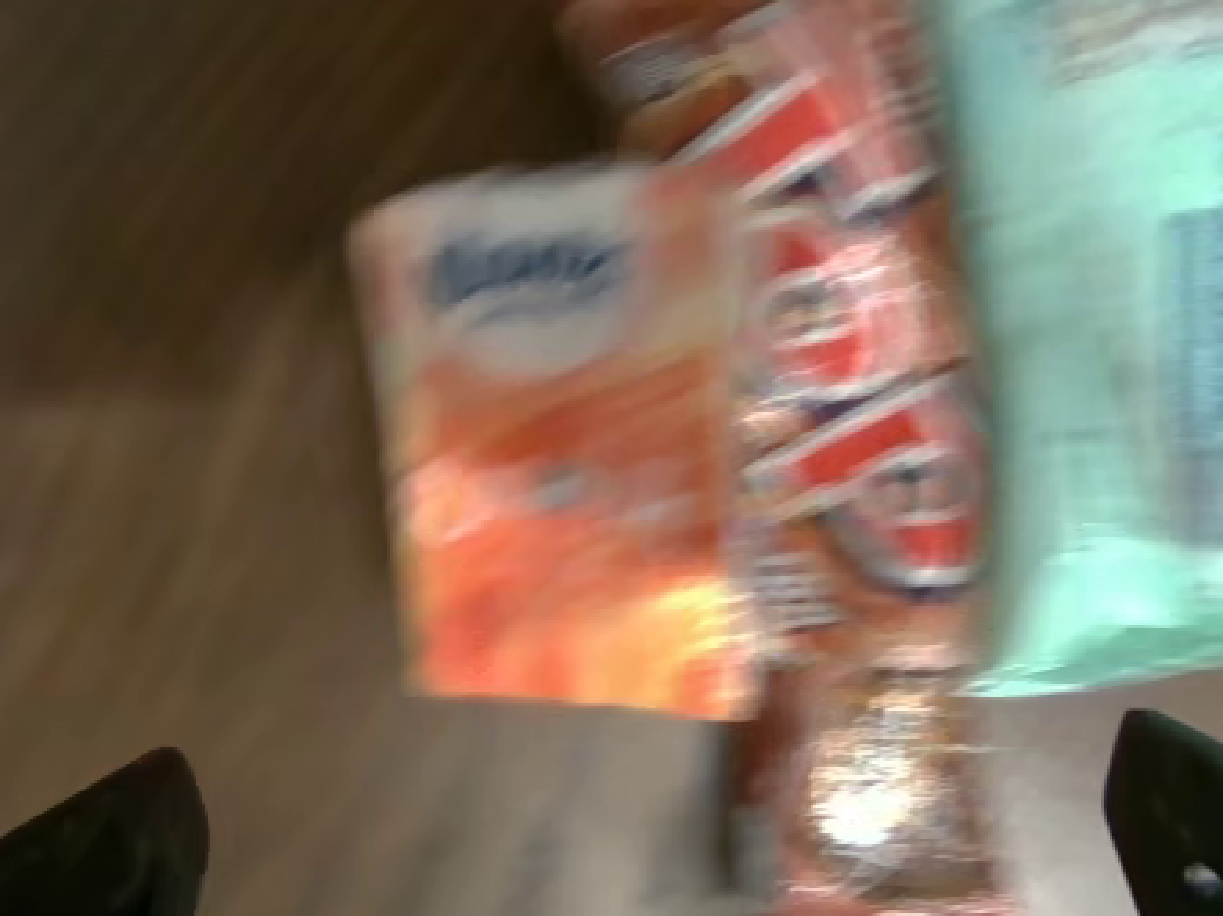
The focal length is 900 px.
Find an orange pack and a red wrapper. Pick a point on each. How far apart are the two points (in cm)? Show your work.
Orange pack: pixel (557, 430), depth ~ 12.7 cm
Red wrapper: pixel (864, 463), depth ~ 14.0 cm
Offset in the image plane ~ 4.7 cm
Depth offset = 14.0 - 12.7 = 1.3 cm
Straight-line distance = sqrt(offset in the image plane**2 + depth offset**2) = sqrt(4.7**2 + 1.3**2) = 4.9 cm
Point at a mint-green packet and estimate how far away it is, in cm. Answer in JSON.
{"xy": [1218, 294], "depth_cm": 12.9}
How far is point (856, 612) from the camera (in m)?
0.147
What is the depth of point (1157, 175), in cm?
12.8
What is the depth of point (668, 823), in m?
0.169
